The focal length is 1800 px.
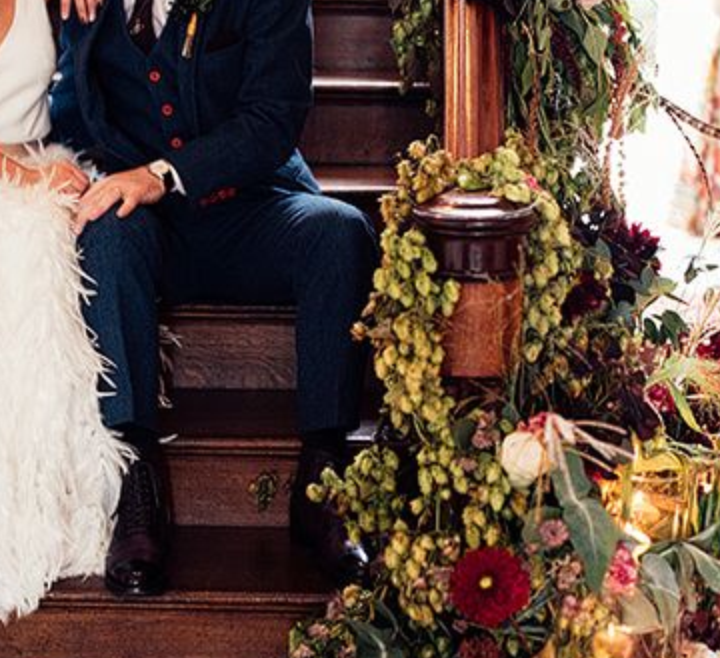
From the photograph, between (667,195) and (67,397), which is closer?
(67,397)

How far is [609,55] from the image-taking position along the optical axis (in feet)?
10.6

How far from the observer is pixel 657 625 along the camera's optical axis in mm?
2473

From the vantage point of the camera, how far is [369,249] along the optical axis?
121 inches

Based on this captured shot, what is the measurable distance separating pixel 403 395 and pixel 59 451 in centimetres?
66

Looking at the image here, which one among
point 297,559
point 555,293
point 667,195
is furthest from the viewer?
point 667,195

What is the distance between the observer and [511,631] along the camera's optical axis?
2.44 m

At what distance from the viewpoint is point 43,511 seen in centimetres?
287

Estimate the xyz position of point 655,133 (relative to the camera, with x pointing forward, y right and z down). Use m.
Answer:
(8.08, 1.33, -0.88)

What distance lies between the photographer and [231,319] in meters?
3.33

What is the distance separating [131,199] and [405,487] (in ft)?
2.40

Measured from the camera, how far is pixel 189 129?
3.21 m

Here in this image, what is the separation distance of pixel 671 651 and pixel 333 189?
4.61 feet

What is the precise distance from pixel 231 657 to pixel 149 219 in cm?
73

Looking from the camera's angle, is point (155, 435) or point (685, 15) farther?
point (685, 15)

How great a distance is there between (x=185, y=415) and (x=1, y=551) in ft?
1.59

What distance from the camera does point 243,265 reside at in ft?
10.4

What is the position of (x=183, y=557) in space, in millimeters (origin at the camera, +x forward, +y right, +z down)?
(3025, -295, 381)

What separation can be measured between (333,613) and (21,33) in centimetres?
124

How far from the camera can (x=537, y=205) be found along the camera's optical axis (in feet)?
8.24

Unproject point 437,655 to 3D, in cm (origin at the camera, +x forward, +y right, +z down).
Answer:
(251, 11, 45)

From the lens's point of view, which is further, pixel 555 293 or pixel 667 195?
pixel 667 195

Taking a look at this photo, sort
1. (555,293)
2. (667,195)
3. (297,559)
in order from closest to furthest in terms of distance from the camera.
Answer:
(555,293)
(297,559)
(667,195)
